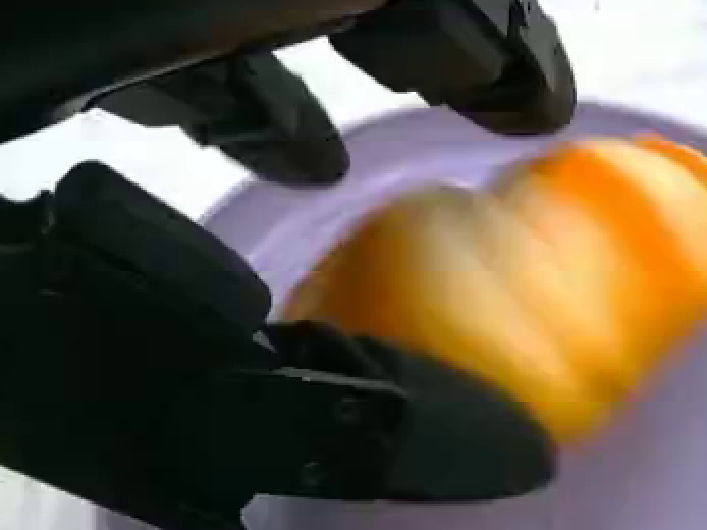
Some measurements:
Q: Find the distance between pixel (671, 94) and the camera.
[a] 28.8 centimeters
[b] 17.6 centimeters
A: a
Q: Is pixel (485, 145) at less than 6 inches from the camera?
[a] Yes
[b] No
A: b
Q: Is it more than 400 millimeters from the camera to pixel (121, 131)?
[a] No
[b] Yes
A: a
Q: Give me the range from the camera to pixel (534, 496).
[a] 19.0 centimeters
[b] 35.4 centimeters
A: a
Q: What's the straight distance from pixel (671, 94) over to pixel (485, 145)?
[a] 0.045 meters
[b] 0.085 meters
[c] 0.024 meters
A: b
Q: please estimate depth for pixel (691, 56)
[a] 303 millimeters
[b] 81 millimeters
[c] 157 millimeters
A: a
